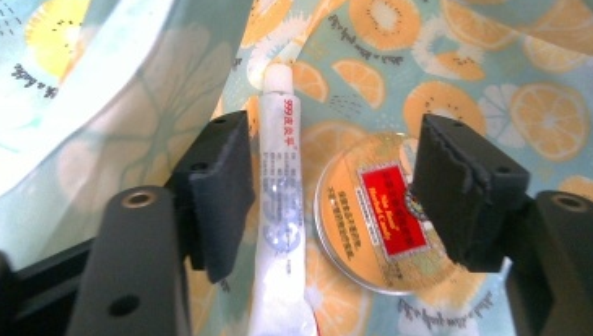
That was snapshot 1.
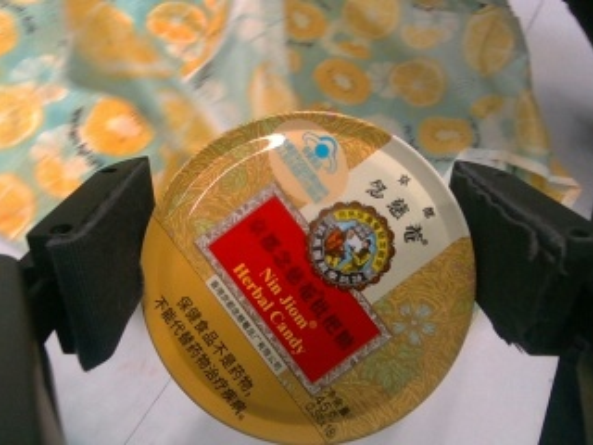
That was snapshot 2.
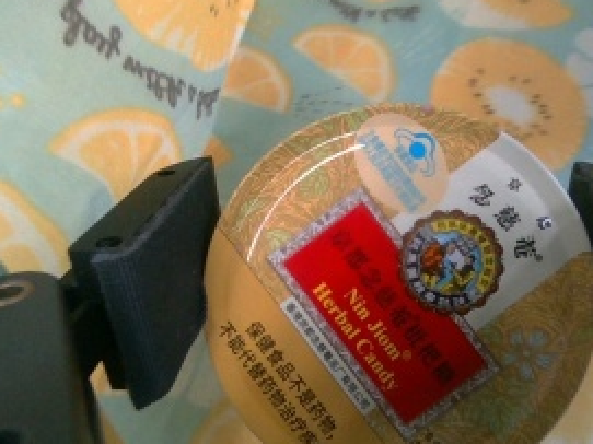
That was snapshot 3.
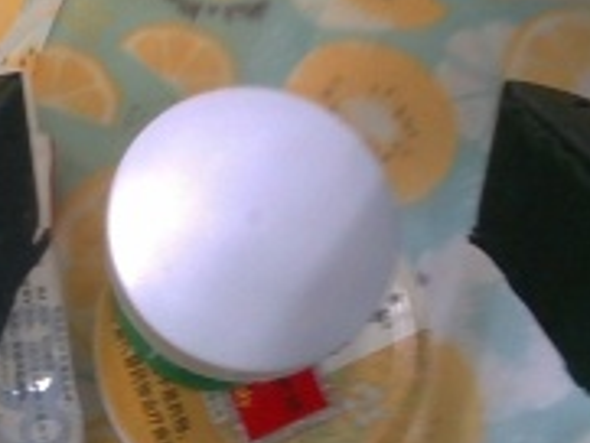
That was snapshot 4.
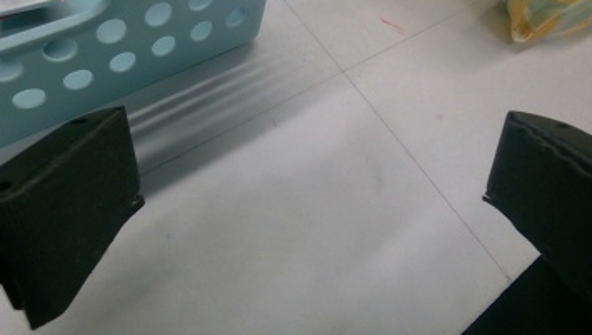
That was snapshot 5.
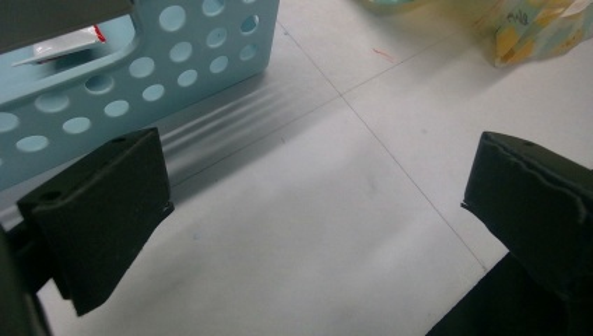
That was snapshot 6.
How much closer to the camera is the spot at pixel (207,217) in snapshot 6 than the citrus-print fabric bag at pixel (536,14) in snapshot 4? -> 8.7 centimeters.
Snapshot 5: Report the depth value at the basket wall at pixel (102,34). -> Roughly 10.3 centimeters.
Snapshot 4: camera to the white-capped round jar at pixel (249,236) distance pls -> Roughly 9.5 centimeters.
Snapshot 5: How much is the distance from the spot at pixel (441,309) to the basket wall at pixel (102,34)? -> Roughly 14.4 centimeters.
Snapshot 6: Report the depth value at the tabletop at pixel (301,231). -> Roughly 13.1 centimeters.
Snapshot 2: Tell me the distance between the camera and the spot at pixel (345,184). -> Roughly 7.5 centimeters.
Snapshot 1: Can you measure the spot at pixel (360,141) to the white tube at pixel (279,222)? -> Roughly 5.0 centimeters.
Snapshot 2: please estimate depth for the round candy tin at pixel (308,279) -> Roughly 7.6 centimeters.
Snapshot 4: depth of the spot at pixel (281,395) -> Roughly 14.4 centimeters.
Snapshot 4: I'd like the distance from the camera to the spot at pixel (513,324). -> Roughly 18.3 centimeters.
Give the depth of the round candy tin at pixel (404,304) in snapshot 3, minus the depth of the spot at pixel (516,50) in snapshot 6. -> -10.8 centimeters.
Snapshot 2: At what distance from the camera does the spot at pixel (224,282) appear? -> Roughly 7.5 centimeters.
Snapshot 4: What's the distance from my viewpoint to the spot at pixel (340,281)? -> Roughly 9.7 centimeters.
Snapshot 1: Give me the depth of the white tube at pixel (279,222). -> Roughly 14.5 centimeters.
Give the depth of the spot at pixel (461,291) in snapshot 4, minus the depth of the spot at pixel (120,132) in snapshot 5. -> 10.6 centimeters.
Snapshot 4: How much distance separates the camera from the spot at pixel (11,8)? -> Roughly 18.0 centimeters.
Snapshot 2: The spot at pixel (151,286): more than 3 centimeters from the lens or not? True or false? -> True.
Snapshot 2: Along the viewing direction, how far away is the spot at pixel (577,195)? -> Roughly 31.3 centimeters.
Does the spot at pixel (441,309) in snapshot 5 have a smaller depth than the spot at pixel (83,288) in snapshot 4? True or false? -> True.
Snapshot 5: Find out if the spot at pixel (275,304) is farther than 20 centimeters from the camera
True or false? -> False.
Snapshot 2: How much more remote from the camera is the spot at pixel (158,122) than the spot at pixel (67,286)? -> Roughly 21.2 centimeters.
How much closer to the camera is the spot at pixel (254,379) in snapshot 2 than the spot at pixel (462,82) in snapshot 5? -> 9.9 centimeters.
